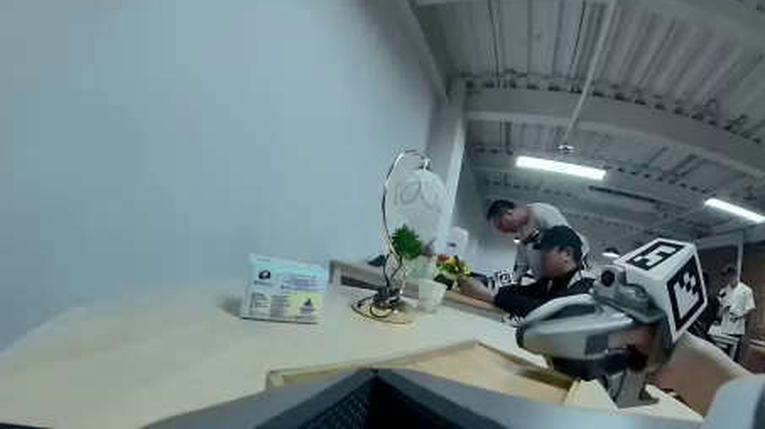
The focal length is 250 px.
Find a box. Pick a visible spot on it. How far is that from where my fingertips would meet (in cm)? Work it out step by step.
Where the fingertips would meet: at (385, 367), depth: about 11.0 cm
Box: at (284, 291), depth: about 38.8 cm
Forward = object depth - fingertip depth = 38.8 - 11.0 = 27.8 cm
Right of the fingertips: about -14.0 cm
Down from the fingertips: about 1.2 cm
Straight-line distance = sqrt(forward^2 + right^2 + down^2) = sqrt(27.8^2 + (-14.0)^2 + 1.2^2) = 31.1 cm
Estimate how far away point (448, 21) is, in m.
2.140
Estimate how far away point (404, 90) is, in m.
1.921
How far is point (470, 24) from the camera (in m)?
2.100
